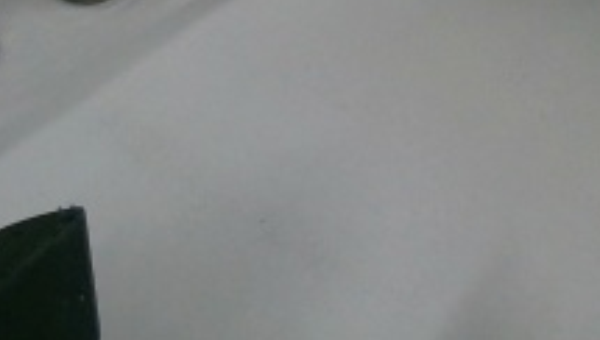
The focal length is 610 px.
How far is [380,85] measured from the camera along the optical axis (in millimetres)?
201

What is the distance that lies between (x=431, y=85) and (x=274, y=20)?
0.060 metres

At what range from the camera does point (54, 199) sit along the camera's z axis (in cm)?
15.7

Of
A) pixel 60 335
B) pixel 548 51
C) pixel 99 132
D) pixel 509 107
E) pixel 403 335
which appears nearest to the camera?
pixel 60 335

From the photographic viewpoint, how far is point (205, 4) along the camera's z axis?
218 millimetres

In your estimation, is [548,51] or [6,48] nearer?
[6,48]

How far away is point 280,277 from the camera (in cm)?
14.9

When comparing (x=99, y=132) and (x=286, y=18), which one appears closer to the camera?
(x=99, y=132)

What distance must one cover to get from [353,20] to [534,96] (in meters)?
0.070

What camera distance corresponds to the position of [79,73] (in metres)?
0.188

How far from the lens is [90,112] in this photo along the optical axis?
178mm

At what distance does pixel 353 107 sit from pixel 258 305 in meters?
0.076

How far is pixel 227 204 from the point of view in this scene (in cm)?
16.2

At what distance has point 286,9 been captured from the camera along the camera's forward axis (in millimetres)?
221

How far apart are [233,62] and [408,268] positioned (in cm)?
9.0

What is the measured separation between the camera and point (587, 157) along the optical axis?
0.190 m

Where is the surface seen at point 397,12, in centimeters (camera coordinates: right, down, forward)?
(3.7, -6.0, 22.9)

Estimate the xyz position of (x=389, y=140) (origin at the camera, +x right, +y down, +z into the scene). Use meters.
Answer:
(0.028, -0.009, 0.184)

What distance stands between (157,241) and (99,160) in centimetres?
3.1

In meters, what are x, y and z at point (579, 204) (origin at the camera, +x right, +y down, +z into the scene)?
(0.083, 0.010, 0.176)

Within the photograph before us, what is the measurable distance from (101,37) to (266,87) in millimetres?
56

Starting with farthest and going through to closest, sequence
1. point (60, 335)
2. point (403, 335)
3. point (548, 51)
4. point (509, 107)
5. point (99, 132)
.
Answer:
point (548, 51), point (509, 107), point (99, 132), point (403, 335), point (60, 335)

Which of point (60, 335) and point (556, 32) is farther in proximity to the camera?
point (556, 32)
